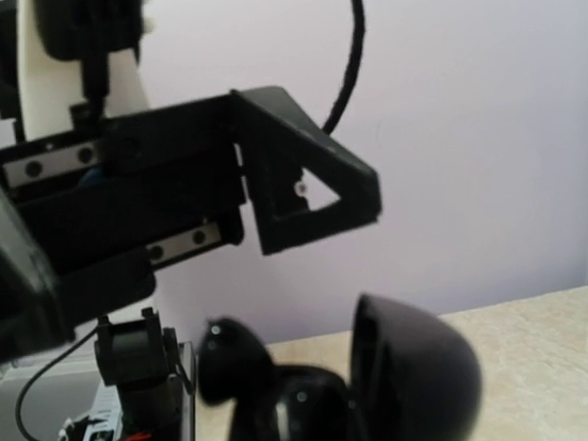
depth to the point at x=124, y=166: 0.186 m
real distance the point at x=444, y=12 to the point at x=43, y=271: 0.785 m
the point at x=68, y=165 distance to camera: 0.184 m
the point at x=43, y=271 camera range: 0.112 m
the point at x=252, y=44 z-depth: 0.733 m
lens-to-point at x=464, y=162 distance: 0.835 m
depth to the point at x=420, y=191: 0.832 m
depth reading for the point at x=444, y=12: 0.771 m
